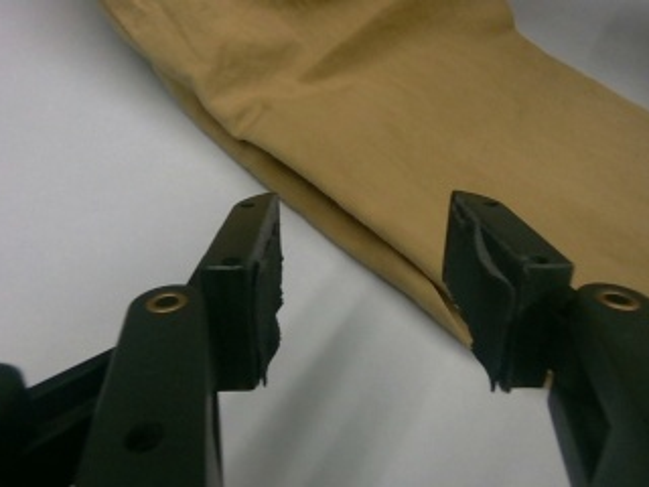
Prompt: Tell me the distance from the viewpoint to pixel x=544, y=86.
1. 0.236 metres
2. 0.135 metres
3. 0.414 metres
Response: 1

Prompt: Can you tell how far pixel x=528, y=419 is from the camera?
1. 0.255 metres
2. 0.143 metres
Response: 2

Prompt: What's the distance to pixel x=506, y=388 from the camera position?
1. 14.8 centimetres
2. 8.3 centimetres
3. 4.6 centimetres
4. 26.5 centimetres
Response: 2

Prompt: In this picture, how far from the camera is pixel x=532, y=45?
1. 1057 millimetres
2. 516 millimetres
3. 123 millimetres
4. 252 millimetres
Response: 4

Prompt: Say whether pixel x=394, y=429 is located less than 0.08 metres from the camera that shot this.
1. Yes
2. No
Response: 2

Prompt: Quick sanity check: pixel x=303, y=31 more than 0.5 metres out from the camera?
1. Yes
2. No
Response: 2

